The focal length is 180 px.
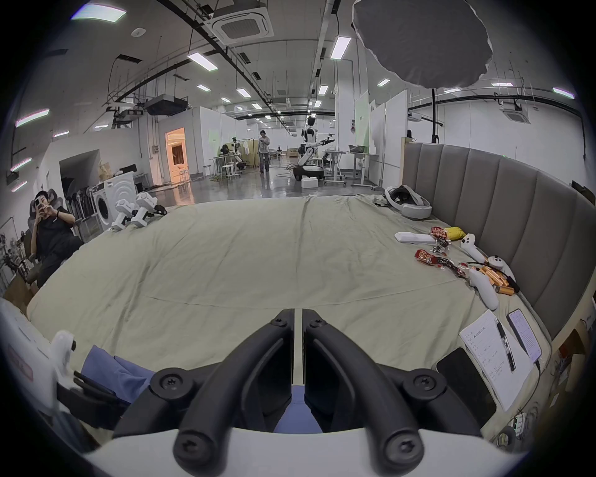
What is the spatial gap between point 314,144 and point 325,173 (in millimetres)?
918

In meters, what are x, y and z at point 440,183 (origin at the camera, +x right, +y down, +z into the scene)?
(0.646, -0.250, 0.605)

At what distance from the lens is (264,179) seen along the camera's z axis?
4.593 metres

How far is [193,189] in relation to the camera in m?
4.407

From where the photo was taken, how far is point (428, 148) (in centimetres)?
64.4

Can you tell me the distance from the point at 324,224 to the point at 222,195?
3500 mm

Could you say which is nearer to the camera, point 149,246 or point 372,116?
point 149,246

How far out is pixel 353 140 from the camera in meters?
4.972

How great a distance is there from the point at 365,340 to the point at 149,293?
474 mm

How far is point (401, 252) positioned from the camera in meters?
0.455

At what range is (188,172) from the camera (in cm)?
594.9

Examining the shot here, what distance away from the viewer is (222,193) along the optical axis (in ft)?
11.925

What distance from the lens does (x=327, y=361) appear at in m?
0.065

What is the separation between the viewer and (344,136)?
497.1cm

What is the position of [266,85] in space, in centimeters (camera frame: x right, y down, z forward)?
(-135.0, -648.7, 555.7)

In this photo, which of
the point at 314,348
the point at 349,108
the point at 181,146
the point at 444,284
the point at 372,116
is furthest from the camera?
the point at 181,146

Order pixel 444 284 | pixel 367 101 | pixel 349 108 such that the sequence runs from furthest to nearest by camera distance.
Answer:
pixel 349 108
pixel 367 101
pixel 444 284

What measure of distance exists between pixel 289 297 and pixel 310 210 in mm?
512

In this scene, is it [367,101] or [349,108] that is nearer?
[367,101]

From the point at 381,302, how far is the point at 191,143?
7.862 meters

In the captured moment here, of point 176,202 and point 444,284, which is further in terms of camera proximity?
point 176,202

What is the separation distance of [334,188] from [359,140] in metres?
1.393

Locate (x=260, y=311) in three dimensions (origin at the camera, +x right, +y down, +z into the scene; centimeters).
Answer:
(-6.8, 13.3, 30.3)
